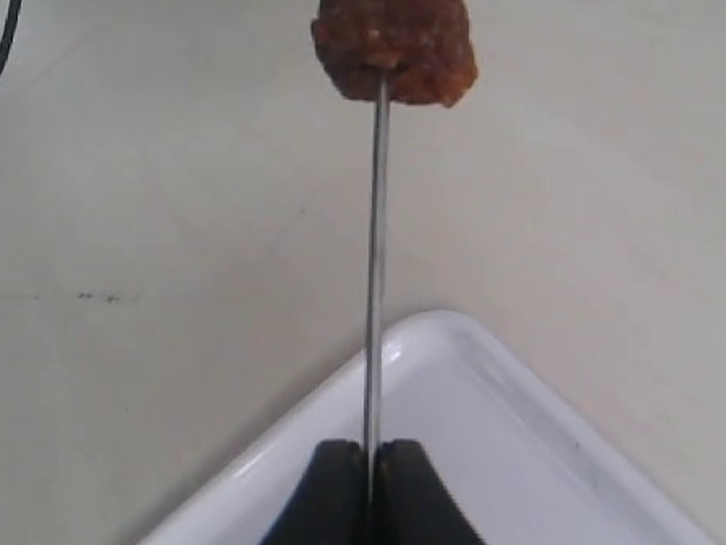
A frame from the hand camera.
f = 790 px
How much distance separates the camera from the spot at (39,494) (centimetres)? Approx. 39.9 cm
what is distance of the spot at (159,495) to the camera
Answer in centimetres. Approx. 35.9 cm
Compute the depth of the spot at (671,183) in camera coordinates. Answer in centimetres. Approx. 33.1 cm
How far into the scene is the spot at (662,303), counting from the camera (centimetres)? Approx. 29.8 cm
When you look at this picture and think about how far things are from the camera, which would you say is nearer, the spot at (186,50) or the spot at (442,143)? The spot at (442,143)
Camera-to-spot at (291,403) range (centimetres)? Approx. 35.5 cm
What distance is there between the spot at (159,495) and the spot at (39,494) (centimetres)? Approx. 8.0 cm
